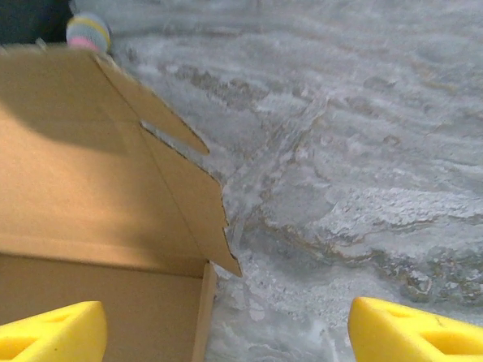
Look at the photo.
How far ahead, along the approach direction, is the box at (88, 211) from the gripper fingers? About 0.102 m
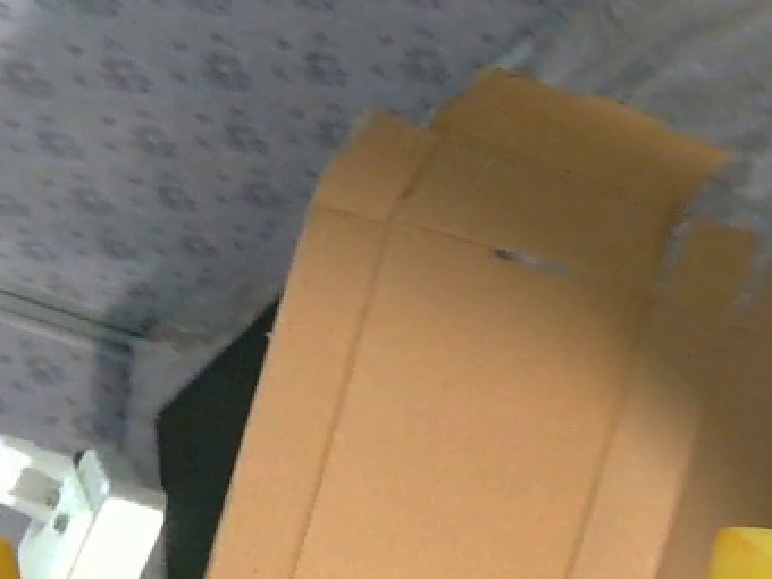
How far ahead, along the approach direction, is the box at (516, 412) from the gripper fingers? About 0.256 m
